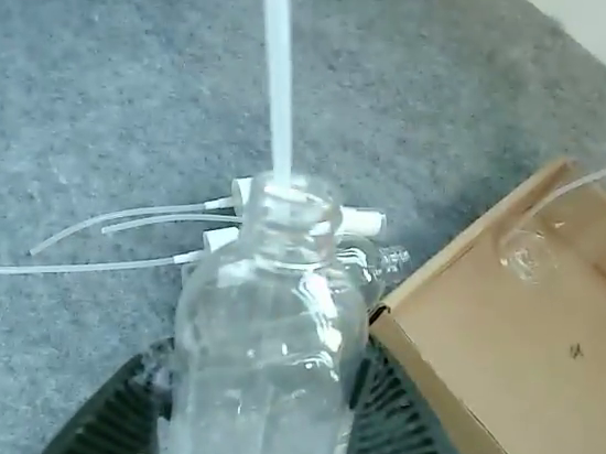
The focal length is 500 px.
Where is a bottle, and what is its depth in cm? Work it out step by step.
Location: (272, 315)
Opposite edges: (176, 343), (362, 354)
Size in the image = sqrt((362 - 176)**2 + (354 - 343)**2) = 186 px
True size ~ 4.4 cm
Depth = focal length * true size / size in the image = 500 * 4.4 / 186 = 11.8 cm
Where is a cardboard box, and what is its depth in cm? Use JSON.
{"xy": [510, 356], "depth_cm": 26.4}
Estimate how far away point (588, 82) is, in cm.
37.8
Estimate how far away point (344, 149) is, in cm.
31.2
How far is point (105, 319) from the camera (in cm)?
23.9
